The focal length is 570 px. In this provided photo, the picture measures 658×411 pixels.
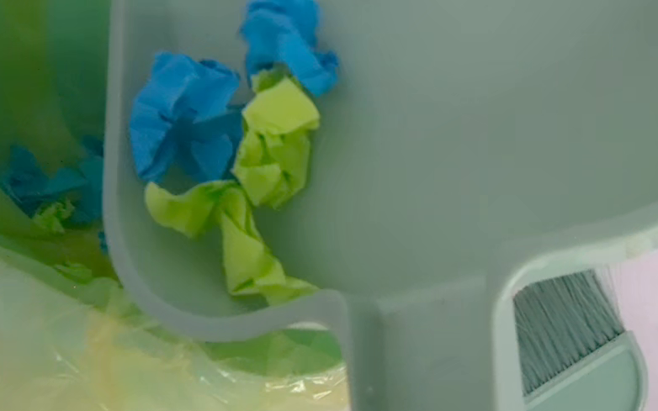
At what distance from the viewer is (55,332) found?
15.4cm

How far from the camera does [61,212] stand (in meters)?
0.39

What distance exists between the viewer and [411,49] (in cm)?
14.9

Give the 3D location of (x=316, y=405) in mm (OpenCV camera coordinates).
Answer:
(-3, 60, 181)

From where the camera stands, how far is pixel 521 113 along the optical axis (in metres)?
0.13

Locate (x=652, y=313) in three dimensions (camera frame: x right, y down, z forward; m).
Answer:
(0.395, 0.122, 0.621)

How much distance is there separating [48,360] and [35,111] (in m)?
0.26

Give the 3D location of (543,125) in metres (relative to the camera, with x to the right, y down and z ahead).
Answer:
(0.048, -0.017, 0.122)

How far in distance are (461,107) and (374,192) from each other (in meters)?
0.03

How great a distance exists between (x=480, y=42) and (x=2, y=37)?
10.37 inches

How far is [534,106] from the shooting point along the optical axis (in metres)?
0.12

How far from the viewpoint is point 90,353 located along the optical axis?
155mm

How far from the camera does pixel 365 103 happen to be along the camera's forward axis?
0.498 feet

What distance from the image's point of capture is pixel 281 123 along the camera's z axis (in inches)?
5.72

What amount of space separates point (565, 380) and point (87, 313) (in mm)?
284

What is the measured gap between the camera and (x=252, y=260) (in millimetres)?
134
